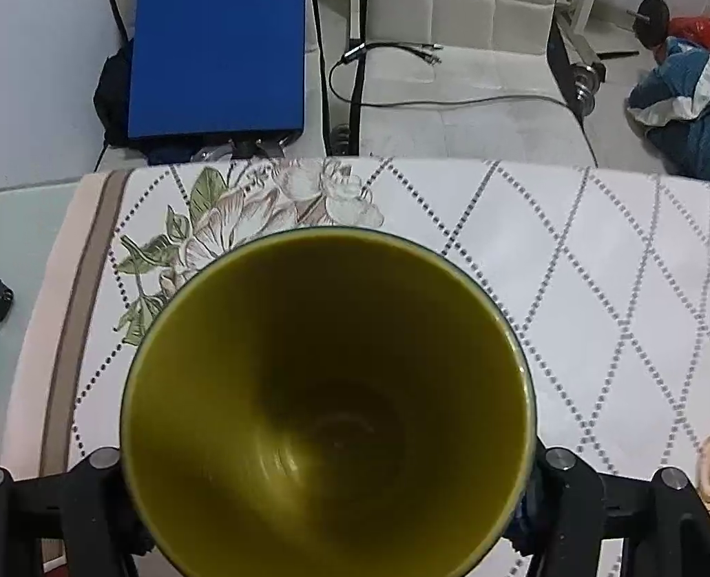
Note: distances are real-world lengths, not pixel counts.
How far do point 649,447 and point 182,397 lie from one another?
225 mm

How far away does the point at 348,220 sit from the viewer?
0.228m

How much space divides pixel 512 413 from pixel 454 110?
0.700 meters

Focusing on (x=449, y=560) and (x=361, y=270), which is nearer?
(x=449, y=560)

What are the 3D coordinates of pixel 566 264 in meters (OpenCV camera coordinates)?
(0.119, -0.012, 0.217)

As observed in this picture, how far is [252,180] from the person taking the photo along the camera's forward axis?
0.239 m

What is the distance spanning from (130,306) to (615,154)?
1.495 m

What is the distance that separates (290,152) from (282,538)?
611mm

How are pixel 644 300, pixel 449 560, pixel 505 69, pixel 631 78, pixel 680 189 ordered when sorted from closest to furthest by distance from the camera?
pixel 449 560 → pixel 644 300 → pixel 680 189 → pixel 505 69 → pixel 631 78

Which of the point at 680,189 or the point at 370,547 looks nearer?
the point at 370,547

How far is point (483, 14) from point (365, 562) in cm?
89.0

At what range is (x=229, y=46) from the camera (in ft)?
1.817

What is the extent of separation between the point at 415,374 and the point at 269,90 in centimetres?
60.0

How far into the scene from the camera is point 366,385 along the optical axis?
0.396 feet

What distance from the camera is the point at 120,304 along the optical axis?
0.209 m

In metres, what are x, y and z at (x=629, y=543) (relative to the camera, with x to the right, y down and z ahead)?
(0.058, 0.054, 0.062)

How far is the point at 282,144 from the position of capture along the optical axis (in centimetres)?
63.3

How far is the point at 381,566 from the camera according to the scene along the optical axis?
0.071 m

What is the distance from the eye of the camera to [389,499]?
0.353ft

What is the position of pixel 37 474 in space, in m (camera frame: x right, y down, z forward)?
(-0.169, 0.105, 0.165)

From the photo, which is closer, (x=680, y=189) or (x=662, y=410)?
(x=662, y=410)

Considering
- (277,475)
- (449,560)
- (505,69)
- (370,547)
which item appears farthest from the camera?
(505,69)

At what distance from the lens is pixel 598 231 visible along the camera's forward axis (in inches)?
8.86
